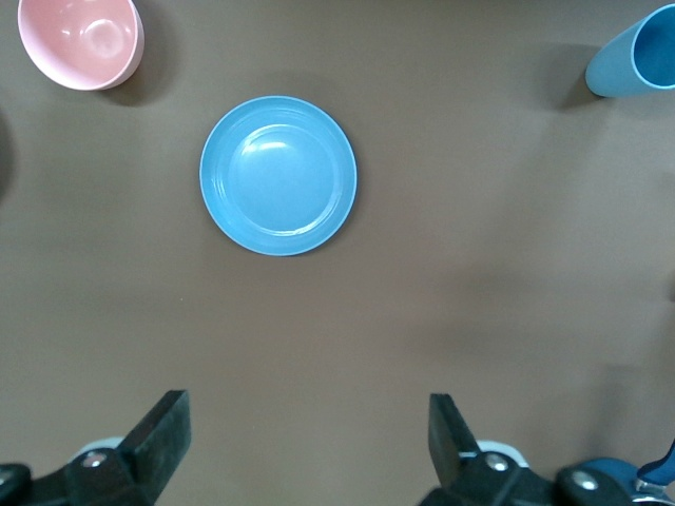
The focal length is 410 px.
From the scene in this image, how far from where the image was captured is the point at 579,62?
1.647 feet

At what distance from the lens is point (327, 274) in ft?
1.84

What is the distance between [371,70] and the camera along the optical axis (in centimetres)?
51.0

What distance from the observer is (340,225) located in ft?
1.73

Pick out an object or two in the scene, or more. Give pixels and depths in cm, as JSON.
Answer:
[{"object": "blue plate", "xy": [278, 174], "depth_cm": 53.3}]

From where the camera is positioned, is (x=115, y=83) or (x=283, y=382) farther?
(x=283, y=382)

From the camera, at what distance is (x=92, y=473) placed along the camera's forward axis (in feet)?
0.33

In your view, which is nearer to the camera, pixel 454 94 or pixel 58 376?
pixel 454 94

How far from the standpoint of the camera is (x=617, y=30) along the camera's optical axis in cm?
49.4

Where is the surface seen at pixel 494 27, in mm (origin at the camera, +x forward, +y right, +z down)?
(497, 189, -279)

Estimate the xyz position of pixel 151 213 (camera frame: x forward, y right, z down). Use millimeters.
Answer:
(551, -256, -56)

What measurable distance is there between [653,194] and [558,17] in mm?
258

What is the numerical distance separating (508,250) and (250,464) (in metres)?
0.49

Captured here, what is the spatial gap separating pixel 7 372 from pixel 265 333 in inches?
15.46

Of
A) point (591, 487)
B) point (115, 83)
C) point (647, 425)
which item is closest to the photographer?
point (591, 487)

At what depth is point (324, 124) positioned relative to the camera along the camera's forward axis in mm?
512

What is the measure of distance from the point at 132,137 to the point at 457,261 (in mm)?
462

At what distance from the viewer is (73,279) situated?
1.873 feet
